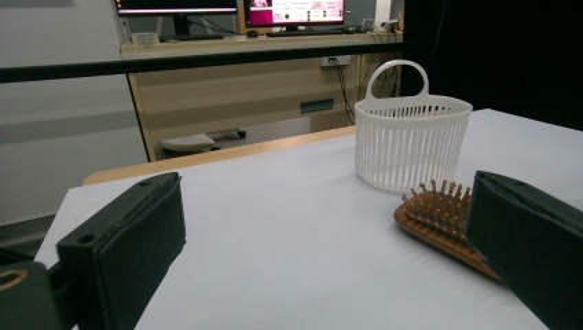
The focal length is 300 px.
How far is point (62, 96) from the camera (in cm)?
116.8
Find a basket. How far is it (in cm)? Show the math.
Position in the image: (411, 127)
Edge pixels: (355, 114), (461, 143)
Size in the image = √((461 − 355)² + (143 − 114)²) = 110 px
True size ≈ 12.5 cm
Distance from the camera = focal length × true size / size in the image = 300 × 12.5 / 110 = 34.1 cm
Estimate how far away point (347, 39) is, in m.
1.568
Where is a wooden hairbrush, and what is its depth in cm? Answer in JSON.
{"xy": [429, 216], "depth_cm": 26.4}
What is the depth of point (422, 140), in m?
0.321
